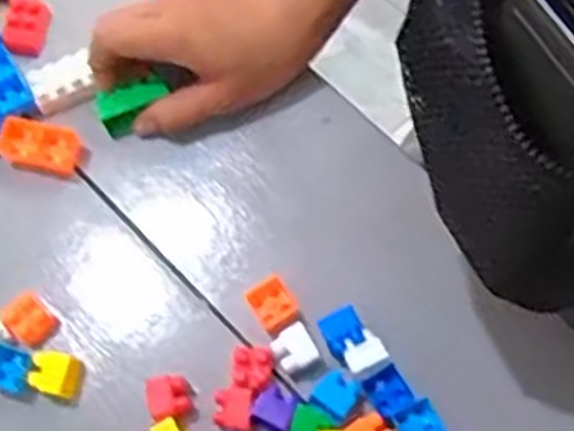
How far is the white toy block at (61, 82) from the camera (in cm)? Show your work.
Opposite edges: (33, 96), (92, 71)
Actual size ~ 3.6 cm
Apparent size = sqrt((92 - 33)**2 + (96 - 71)**2) = 64 px
Focal length ~ 900 px
Depth = focal length * actual size / apparent size = 900 * 3.6 / 64 = 50.6 cm
